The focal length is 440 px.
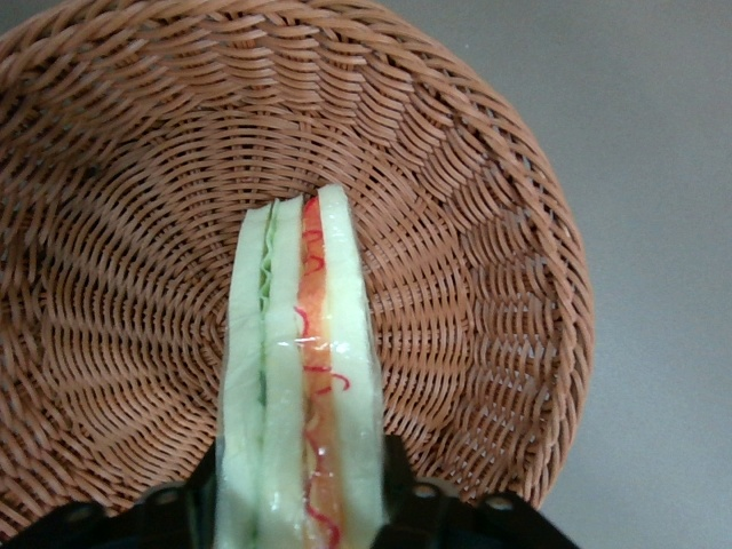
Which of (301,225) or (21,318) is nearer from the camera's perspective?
(301,225)

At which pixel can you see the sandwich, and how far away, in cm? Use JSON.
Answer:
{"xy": [303, 378], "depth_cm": 14.3}

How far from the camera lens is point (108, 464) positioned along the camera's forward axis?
226 millimetres

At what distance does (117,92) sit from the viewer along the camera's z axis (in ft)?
0.60

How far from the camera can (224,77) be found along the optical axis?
188 mm

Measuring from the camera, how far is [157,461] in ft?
0.76

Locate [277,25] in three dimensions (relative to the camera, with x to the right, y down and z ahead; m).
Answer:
(-0.034, -0.095, 0.165)

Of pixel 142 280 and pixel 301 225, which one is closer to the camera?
pixel 301 225

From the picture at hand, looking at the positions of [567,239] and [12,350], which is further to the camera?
[12,350]

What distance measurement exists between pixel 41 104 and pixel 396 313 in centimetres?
17.2

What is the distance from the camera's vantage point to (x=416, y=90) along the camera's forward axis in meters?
0.17

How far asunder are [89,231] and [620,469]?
1.051 ft

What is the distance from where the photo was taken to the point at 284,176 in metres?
0.21

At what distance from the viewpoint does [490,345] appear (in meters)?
0.22

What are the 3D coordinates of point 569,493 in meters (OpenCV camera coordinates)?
(0.121, 0.129, 0.266)

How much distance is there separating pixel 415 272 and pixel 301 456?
0.360 ft

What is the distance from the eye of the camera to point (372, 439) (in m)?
0.14

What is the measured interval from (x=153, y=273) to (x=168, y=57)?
9.6 cm
